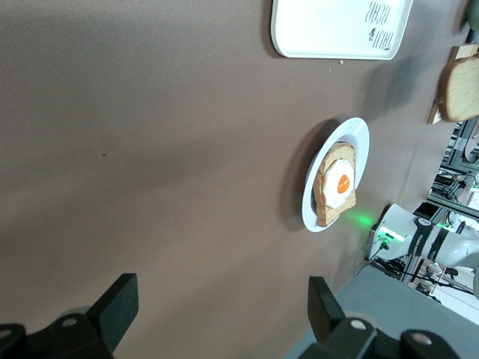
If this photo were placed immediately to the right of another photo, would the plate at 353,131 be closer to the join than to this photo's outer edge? no
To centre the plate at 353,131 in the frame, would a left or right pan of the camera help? right
